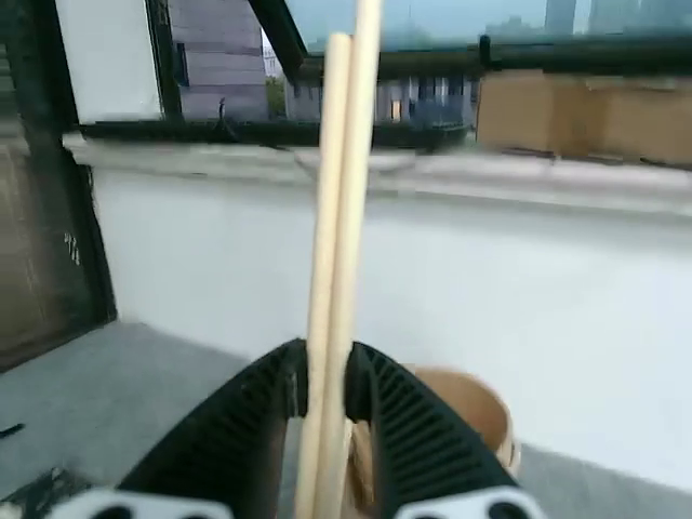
What's the depth to point [146, 334]? Use a full sentence.
Looking through the camera, point [146, 334] is about 26.9 inches away.

Point [567, 439] vs point [25, 216]: is the first one farther from the camera? Yes or no?
No.

For this image, determine the depth of point [376, 168]. Use a full sentence.
Along the camera's viewing axis, point [376, 168] is 16.4 inches out.

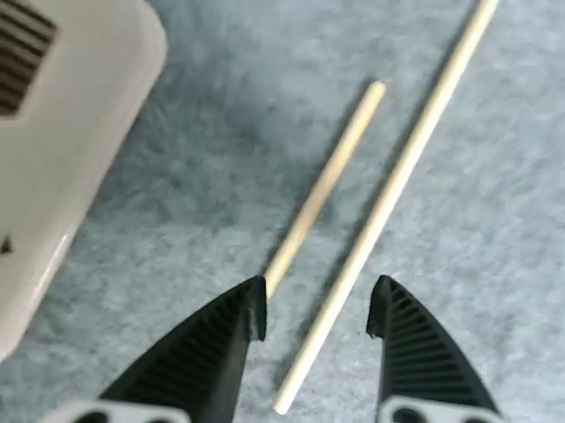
What's the depth to point [186, 39]? Use a full sentence.
Looking through the camera, point [186, 39] is about 5.6 inches away.

For this image, determine the depth of point [437, 253]. Use a full sentence.
Along the camera's viewing axis, point [437, 253] is 6.1 inches out.

